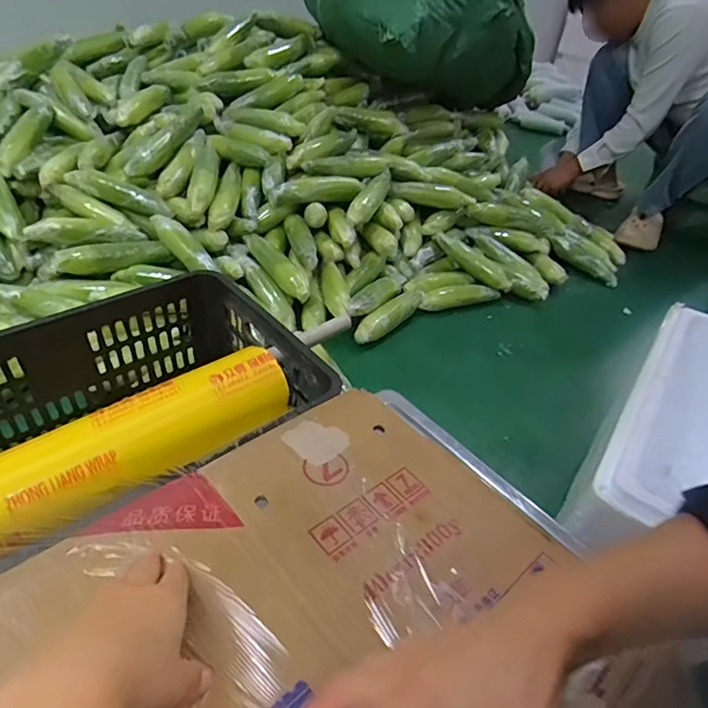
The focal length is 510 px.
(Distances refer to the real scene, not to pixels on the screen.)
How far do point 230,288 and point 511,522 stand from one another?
1.568ft

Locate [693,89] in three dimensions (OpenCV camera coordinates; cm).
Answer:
(78.3, -61.0, 117.5)

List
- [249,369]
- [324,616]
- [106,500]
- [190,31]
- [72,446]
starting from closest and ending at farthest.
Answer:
[324,616]
[106,500]
[72,446]
[249,369]
[190,31]

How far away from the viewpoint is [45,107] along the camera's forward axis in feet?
3.774

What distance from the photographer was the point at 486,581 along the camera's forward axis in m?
0.408

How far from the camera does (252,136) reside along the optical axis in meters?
1.186

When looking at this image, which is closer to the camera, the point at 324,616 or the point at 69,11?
the point at 324,616

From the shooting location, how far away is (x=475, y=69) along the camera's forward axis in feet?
4.443

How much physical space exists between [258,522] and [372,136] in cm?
116.5

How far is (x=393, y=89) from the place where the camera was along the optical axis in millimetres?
1313

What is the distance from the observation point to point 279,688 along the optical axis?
33.2 cm

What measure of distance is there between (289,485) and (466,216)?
101.6 centimetres

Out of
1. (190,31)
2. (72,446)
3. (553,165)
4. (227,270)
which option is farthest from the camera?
(553,165)

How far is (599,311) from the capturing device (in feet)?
4.005

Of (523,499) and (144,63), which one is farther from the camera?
(144,63)

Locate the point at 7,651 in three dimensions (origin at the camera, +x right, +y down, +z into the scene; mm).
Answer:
(-229, 197, 333)

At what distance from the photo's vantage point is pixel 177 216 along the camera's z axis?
111.0 cm

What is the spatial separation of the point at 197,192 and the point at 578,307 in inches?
36.07

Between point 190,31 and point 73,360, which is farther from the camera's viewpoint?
point 190,31

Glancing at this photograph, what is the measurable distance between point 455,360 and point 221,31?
3.430 ft

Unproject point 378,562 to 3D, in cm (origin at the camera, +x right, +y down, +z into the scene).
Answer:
(2.0, 16.7, 40.7)

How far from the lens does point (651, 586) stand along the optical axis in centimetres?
24.8

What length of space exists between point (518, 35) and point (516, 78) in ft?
0.374
